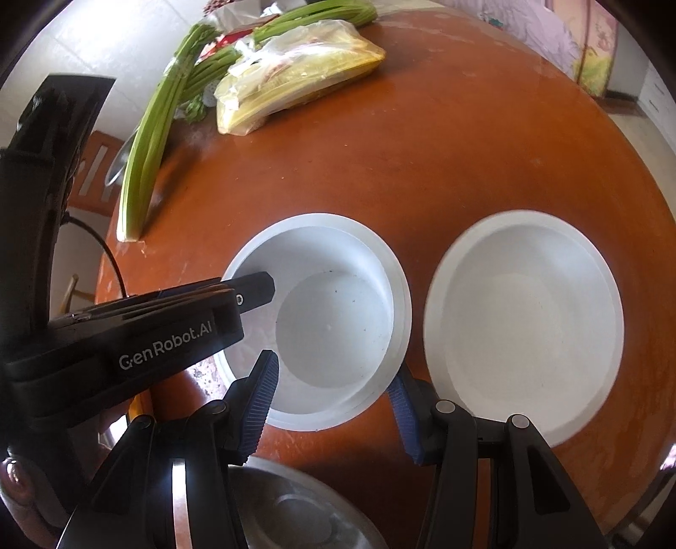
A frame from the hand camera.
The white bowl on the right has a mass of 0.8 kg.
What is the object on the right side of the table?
It is an empty white bowl.
The point seen at [524, 325] vs the round brown table seen at [423, 148]: is the first one farther from the camera? Return JSON.
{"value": false}
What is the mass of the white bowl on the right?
The white bowl on the right has a mass of 0.8 kg.
Can you see whether the spot at [366, 93] or the spot at [418, 319] is farther from the camera? Return JSON.
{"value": "spot at [366, 93]"}
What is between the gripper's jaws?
A round white bowl is between the gripper's jaws.
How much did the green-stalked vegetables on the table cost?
I can't tell from the photo how much the vegetables cost.
